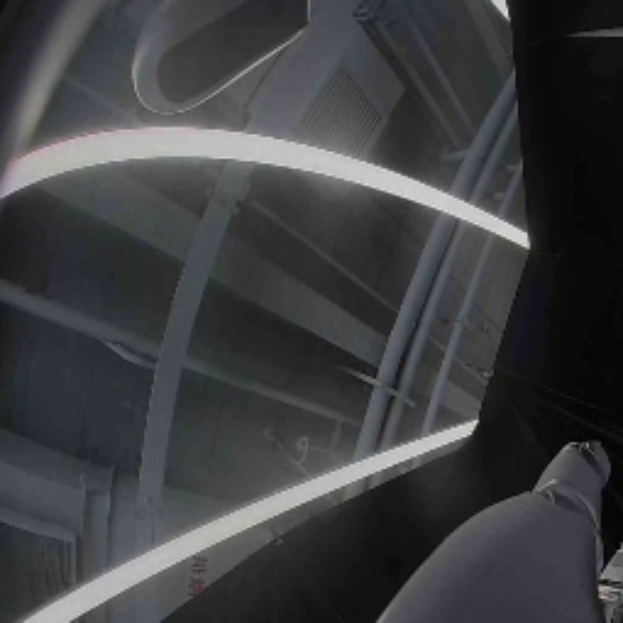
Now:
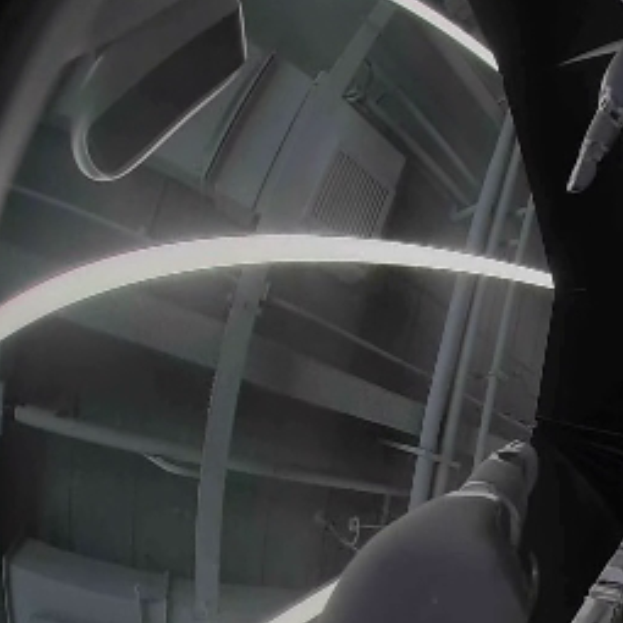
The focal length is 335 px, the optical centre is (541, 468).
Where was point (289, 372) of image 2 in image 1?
[257, 279]
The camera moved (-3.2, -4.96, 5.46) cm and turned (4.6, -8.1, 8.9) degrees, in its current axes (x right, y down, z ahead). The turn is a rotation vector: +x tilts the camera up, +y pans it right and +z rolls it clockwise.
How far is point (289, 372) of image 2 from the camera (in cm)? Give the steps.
In image 1: (257, 279)
Lens distortion: too large to triangulate
Estimated depth ≈ 168.2 cm
